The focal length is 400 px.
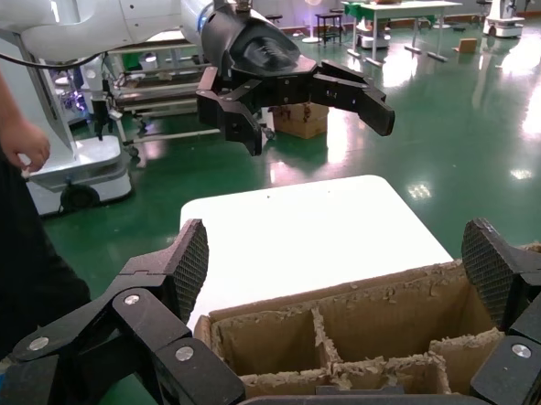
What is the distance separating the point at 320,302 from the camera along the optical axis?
38.4cm

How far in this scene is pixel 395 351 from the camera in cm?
43.4

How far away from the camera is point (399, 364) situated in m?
0.33

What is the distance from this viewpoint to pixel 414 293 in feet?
1.32

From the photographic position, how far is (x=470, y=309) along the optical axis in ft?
1.39

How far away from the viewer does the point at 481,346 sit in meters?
0.34

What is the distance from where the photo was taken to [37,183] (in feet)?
8.11
